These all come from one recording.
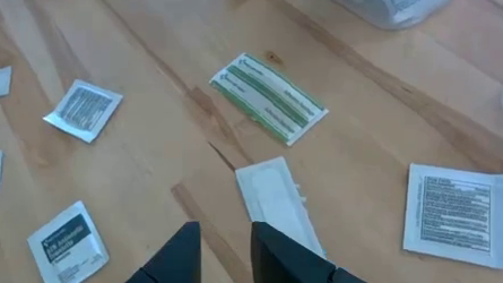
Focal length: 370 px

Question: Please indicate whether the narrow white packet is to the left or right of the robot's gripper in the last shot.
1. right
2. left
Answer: 1. right

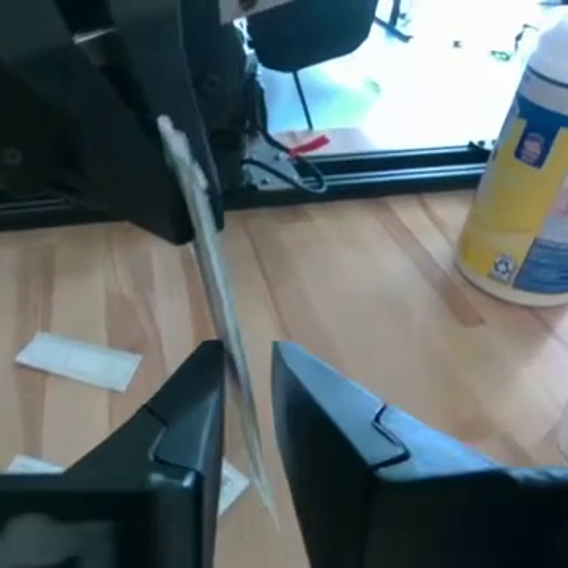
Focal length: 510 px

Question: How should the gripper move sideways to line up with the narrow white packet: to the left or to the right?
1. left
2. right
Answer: 1. left

